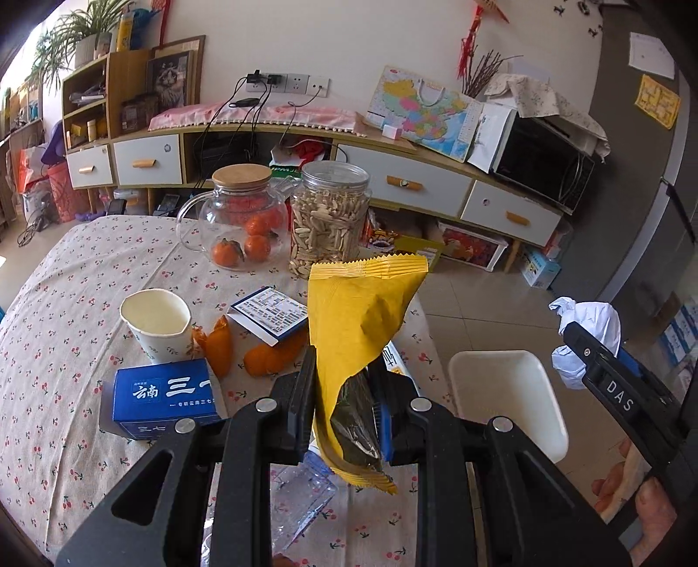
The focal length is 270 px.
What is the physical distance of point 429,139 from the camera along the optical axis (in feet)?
2.815

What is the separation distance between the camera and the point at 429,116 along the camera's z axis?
0.822 m

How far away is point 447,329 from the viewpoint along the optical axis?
0.780 m

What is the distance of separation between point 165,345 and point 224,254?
186 millimetres

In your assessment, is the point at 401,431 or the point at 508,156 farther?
the point at 508,156

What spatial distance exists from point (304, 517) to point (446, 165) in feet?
3.079

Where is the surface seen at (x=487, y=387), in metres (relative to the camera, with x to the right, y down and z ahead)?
(0.284, 0.194, 0.451)

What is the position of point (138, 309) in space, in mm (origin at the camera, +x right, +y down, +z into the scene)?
(-191, 19, 196)

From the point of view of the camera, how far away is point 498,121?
65.9 cm

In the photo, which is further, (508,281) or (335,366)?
(508,281)

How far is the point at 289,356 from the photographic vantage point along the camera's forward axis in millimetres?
262

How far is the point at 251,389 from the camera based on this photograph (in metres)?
0.243

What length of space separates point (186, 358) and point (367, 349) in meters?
0.204

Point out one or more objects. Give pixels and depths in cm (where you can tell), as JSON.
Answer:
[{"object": "snack jar", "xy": [330, 223], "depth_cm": 31.4}, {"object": "blue box", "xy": [166, 397], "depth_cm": 17.7}, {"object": "paper cup", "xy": [157, 323], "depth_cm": 19.5}, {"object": "yellow snack bag", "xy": [362, 314], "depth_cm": 8.5}, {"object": "bin", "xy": [506, 393], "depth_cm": 44.5}, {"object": "cherry-print tablecloth", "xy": [66, 284]}]

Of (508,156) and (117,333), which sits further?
(508,156)

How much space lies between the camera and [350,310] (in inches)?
3.51

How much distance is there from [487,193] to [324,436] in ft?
3.217

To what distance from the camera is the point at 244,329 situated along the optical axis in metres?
0.293
